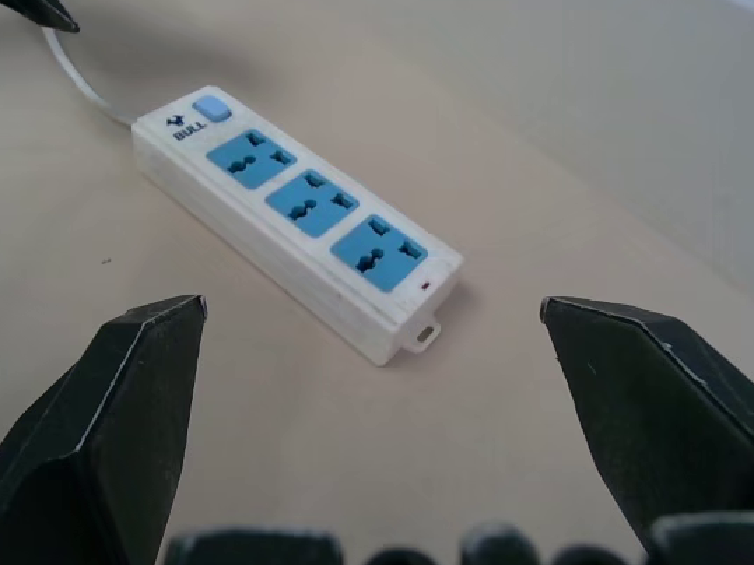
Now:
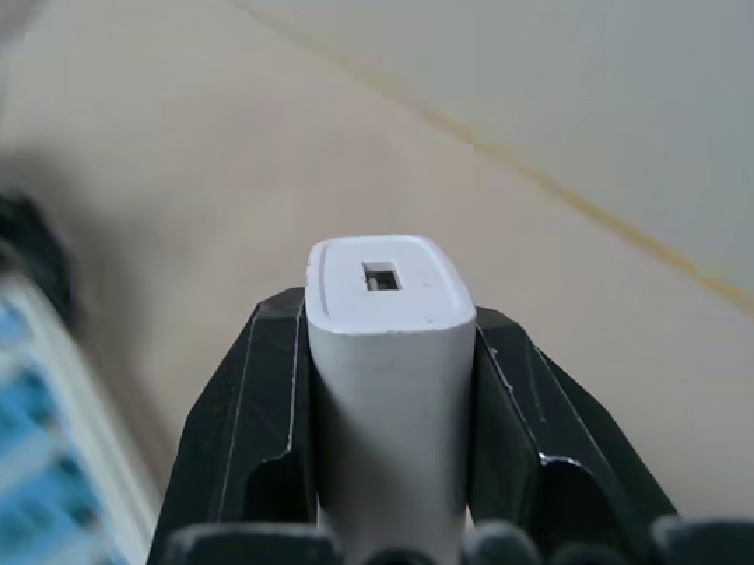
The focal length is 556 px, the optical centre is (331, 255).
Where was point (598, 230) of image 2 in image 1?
[569, 155]
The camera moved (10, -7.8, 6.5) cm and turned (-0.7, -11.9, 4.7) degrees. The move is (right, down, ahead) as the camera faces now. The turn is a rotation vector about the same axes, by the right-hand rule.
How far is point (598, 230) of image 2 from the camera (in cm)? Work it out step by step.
In image 1: (569, 155)
Lens distortion: small
Without the rotation = (569, 155) rotated by (0.7, 11.9, -4.7) degrees = (711, 109)
Disparity in y = 109 − 230 = -121 px
Pixels from centre = 109 − 255 = -146 px
Depth = (focal length × move down − pixels from centre × move ahead) ÷ disparity = (556 × (-7.8) − (-146) × 6.5) ÷ (-121) = (-4336.8 − (-949)) ÷ (-121) = -3387.8 ÷ (-121) = 28.0 cm
